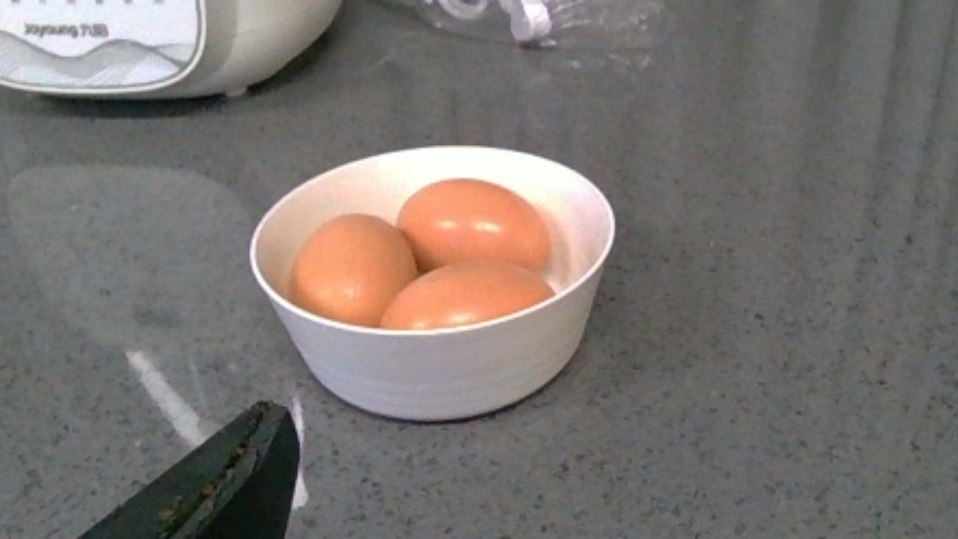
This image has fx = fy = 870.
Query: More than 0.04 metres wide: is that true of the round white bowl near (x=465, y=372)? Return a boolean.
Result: True
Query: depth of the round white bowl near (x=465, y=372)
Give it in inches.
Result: Around 10 inches.
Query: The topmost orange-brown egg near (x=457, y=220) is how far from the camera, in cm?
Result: 30 centimetres or so.
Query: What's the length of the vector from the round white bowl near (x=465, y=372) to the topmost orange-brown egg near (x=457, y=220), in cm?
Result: Straight line: 7 centimetres.
